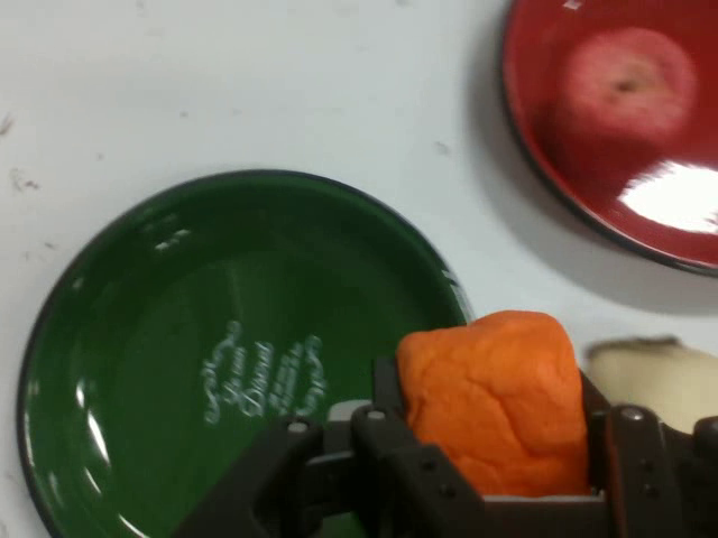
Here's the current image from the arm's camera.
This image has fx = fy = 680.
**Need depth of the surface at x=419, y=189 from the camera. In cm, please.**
38.7 centimetres

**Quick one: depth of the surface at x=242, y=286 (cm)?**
36.8 centimetres

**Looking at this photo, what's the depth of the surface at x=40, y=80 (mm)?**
410 millimetres

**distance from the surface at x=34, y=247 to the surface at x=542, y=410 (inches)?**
12.7 inches

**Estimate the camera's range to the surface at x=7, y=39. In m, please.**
0.419 metres

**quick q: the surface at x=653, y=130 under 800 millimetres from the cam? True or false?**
true

